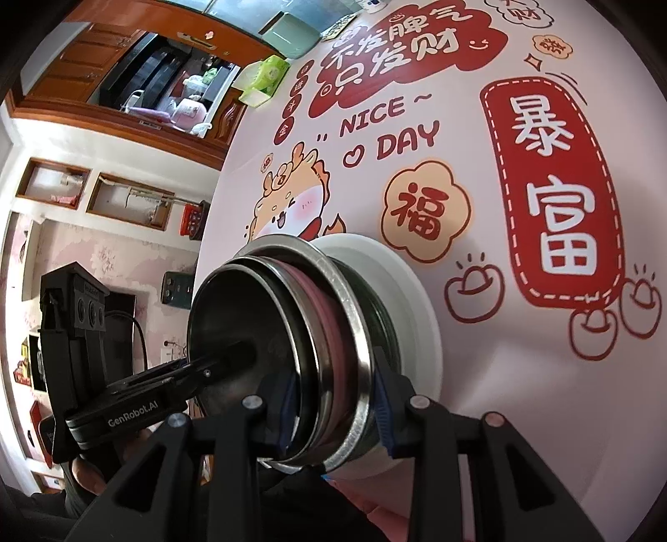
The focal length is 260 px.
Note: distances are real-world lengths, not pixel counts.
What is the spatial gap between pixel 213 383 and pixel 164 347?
5.863 ft

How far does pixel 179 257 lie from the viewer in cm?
153.3

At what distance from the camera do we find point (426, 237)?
7.37 inches

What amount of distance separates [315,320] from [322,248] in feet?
0.446

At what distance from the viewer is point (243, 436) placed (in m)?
0.062

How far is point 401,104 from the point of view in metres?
0.220

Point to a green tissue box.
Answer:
(262, 79)

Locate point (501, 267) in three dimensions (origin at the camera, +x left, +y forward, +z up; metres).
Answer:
(-0.112, 0.145, 0.013)

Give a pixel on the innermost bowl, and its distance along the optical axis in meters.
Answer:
(234, 316), 0.166 meters

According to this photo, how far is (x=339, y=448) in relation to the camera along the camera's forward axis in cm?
10.9

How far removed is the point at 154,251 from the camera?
55.21 inches

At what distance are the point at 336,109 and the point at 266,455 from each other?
38.0cm

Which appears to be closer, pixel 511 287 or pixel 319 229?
pixel 511 287

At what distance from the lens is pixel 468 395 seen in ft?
0.478

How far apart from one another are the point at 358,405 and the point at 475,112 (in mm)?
246

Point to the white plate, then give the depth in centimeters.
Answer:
(399,292), 17.5 centimeters

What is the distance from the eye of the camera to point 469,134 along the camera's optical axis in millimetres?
166

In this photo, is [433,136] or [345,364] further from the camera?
[433,136]

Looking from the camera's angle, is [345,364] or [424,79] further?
[424,79]

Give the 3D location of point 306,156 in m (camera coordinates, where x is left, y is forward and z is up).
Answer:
(0.039, 0.319, 0.180)
